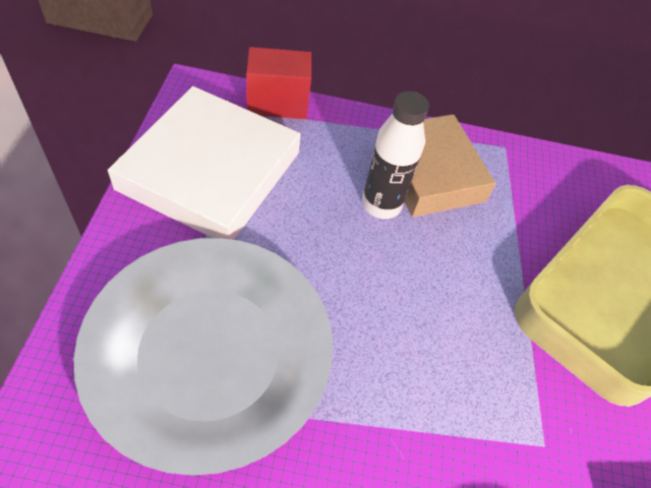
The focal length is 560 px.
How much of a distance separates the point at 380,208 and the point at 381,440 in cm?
23.1

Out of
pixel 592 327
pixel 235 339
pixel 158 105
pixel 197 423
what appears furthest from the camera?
pixel 158 105

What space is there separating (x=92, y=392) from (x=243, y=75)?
1683 mm

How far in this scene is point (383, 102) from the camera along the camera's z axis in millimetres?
1967

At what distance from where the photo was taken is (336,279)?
1.798ft

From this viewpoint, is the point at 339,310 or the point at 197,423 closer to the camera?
the point at 197,423

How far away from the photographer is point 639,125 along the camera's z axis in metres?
2.040

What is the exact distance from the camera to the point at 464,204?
0.613m

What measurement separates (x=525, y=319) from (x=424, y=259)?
0.367 feet

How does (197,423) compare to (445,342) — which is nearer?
(197,423)

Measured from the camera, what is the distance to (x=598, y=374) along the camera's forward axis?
1.622 feet

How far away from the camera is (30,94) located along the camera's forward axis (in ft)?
5.941

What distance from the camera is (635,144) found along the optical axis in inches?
77.93

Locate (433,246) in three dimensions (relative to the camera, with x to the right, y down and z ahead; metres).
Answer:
(0.112, 0.003, 0.582)

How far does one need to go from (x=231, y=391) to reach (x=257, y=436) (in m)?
0.048

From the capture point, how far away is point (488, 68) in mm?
2134

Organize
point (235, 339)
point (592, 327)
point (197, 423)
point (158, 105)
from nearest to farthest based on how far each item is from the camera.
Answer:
point (197, 423), point (235, 339), point (592, 327), point (158, 105)

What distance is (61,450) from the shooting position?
436 mm

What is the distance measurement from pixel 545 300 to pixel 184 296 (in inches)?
13.74

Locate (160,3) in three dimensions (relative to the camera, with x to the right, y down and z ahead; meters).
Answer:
(-0.630, -0.917, 2.146)

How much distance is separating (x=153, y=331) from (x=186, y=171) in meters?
0.166

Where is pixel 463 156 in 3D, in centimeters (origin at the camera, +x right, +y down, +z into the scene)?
(15.0, -9.6, 61.4)
